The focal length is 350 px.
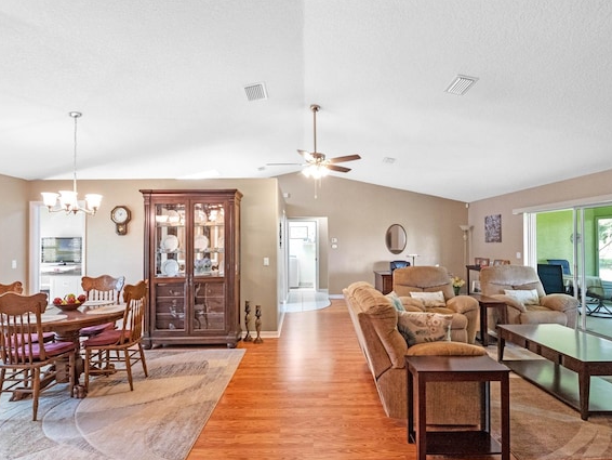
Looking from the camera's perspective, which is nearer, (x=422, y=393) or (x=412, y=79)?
(x=422, y=393)

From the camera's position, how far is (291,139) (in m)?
5.17

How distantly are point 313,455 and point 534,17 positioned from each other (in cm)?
316

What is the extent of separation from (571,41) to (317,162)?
244cm

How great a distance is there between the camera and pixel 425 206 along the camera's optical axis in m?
8.68

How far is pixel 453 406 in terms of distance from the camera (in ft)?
8.17

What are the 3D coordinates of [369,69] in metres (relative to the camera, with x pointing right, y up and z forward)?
(0.56, 1.43, 3.14)

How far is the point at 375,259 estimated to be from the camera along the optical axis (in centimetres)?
863

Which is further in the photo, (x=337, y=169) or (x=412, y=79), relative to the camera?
(x=337, y=169)

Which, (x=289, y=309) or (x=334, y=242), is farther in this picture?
(x=334, y=242)

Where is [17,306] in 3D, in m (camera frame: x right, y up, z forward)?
(-2.24, -0.60, 2.70)

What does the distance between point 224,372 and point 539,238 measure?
5877 millimetres

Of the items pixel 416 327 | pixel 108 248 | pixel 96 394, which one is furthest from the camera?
pixel 108 248

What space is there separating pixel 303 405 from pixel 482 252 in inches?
257

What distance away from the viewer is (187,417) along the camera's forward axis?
2735 millimetres

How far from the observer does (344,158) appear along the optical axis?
3.96 m

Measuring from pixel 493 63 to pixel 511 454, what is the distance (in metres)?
2.85

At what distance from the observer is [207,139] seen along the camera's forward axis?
14.8 feet

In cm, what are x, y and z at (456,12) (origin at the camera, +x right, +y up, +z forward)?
(98, 142, 230)

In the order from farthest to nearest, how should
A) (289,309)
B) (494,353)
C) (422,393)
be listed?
(289,309) → (494,353) → (422,393)

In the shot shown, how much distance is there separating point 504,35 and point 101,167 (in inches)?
192

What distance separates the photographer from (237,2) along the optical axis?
2251 mm

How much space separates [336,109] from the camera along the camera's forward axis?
4.18m
